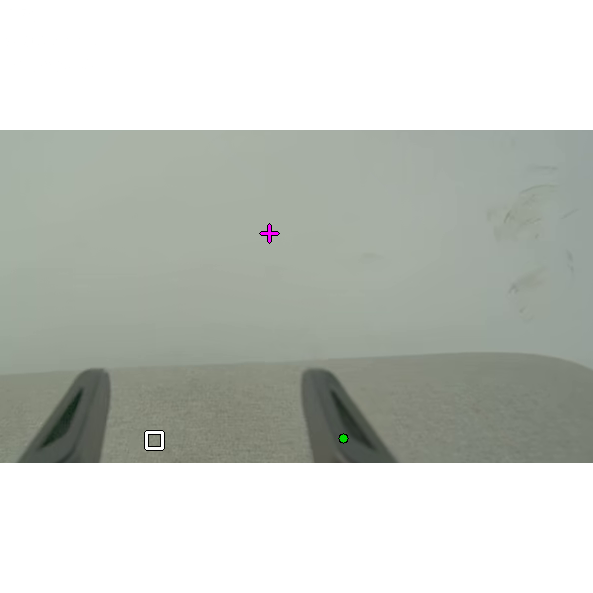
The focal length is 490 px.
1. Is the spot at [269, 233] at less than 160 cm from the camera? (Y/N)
Y
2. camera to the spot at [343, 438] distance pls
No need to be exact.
about 9 cm
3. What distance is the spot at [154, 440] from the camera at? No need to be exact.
about 36 cm
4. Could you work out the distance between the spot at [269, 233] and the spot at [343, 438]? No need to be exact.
about 59 cm
